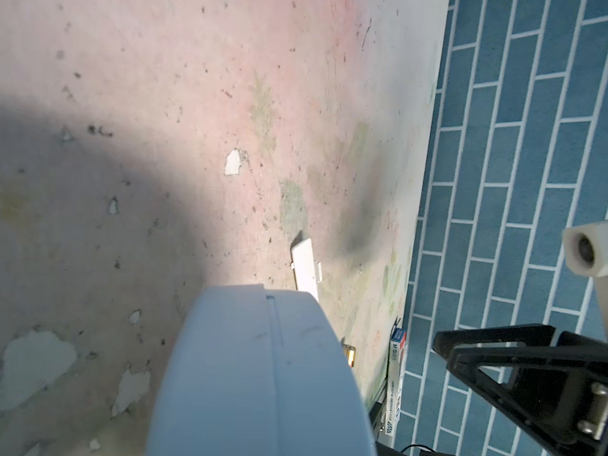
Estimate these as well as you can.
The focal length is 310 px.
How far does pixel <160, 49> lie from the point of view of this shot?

about 9.9 centimetres

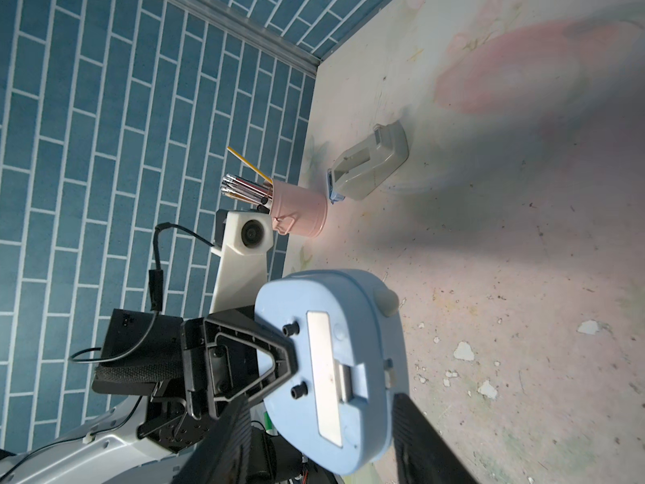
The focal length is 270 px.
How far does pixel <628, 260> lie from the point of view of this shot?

about 19.6 centimetres

